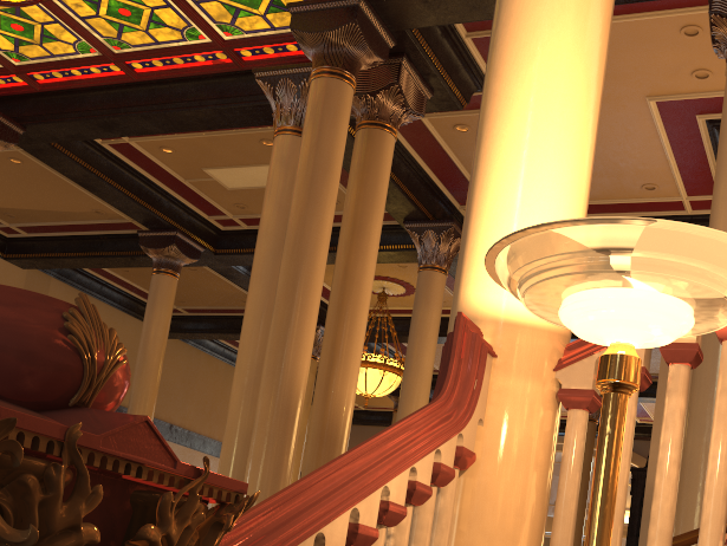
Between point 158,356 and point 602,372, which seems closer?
point 602,372

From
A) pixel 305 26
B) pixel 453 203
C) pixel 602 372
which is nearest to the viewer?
pixel 602 372

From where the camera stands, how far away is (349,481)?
206 cm

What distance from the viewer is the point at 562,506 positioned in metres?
2.67

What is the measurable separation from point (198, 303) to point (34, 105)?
733cm

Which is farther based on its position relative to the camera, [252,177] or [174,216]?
[174,216]

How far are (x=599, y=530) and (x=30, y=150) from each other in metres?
11.5

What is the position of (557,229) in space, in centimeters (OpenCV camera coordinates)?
(34, -7, 186)

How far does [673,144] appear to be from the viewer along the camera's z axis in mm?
10543

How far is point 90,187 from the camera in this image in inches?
521

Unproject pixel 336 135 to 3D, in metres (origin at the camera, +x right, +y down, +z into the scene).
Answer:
(-0.23, -1.04, 8.43)

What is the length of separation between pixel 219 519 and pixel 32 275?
1683 centimetres

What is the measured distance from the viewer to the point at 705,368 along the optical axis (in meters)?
6.76

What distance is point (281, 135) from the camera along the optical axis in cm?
963

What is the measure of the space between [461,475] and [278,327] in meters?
5.34

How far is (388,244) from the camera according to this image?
542 inches

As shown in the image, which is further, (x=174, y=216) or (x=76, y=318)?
(x=174, y=216)

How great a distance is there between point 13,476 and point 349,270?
25.7 ft

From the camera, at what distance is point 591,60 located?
3.07 meters

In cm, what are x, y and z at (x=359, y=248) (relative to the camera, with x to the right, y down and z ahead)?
(-4, -19, 890)

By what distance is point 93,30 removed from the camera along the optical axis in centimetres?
1025

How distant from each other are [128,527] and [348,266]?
25.1ft

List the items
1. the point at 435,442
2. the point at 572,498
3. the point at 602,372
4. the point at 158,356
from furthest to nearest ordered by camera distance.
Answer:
the point at 158,356, the point at 572,498, the point at 435,442, the point at 602,372
